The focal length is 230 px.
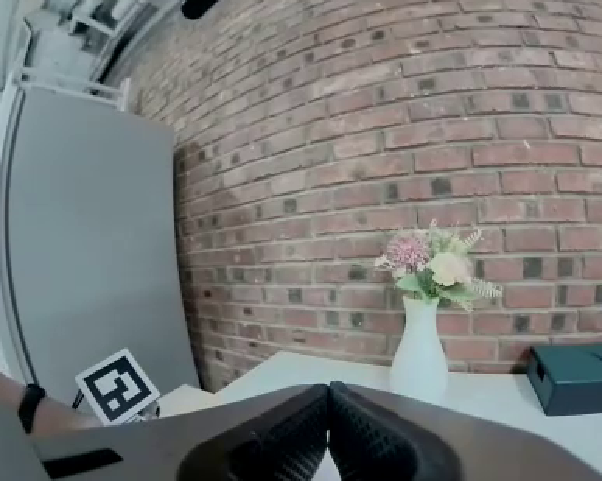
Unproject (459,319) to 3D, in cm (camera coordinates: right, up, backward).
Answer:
(34.1, -16.8, -41.8)

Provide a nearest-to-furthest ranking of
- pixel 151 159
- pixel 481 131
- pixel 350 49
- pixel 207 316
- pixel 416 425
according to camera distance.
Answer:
1. pixel 416 425
2. pixel 481 131
3. pixel 350 49
4. pixel 151 159
5. pixel 207 316

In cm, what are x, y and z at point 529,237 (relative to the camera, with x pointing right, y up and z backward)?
(45.8, 1.8, -34.7)

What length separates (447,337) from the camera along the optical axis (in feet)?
1.412

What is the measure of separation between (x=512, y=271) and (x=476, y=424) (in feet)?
1.596

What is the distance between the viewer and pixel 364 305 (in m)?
0.524

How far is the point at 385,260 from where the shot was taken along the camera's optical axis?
0.321m

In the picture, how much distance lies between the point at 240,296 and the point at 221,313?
0.401ft

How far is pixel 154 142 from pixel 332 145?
0.598 m

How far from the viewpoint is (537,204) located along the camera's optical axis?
338mm

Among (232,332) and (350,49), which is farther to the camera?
(232,332)

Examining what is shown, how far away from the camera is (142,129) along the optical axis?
67.7 cm

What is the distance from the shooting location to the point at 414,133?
0.463 metres

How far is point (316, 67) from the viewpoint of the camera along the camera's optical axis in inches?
22.81

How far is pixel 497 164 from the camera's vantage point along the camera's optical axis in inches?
14.92

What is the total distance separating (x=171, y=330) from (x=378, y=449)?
0.851m

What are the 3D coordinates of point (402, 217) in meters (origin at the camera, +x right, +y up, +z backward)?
(0.219, 0.054, -0.481)

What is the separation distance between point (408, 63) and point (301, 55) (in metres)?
0.312

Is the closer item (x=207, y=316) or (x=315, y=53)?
(x=315, y=53)

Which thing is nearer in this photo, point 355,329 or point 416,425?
point 416,425

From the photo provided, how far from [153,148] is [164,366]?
0.725 metres

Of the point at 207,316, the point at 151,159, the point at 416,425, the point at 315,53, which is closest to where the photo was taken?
the point at 416,425

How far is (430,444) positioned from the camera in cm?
4.6
